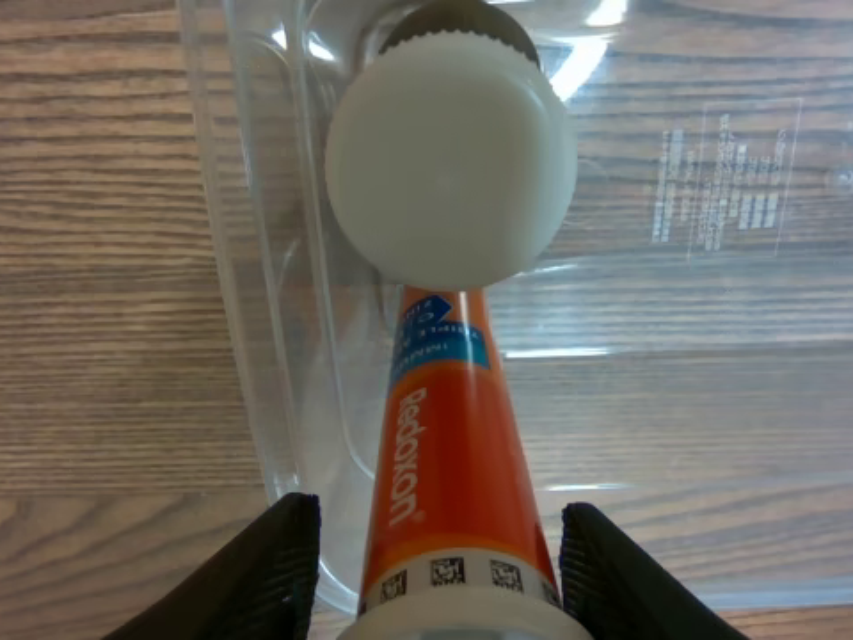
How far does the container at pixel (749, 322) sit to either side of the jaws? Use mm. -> Around 108 mm to the right.
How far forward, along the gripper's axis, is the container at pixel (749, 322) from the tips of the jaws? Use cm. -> Looks like 10.7 cm.
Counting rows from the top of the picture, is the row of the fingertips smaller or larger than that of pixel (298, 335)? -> The row number is larger for the fingertips.
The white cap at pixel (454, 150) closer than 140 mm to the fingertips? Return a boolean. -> true
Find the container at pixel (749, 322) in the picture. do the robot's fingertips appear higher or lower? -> The robot's fingertips are lower in the picture.
